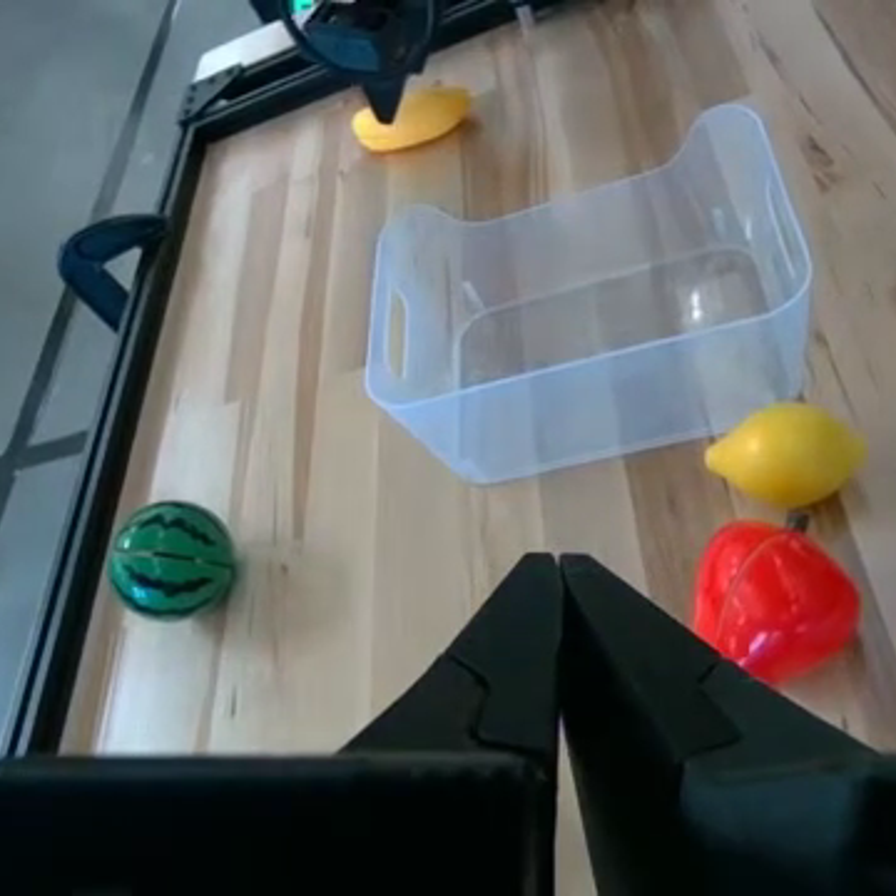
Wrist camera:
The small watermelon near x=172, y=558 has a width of 6 cm.
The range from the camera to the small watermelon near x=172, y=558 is 40 cm.
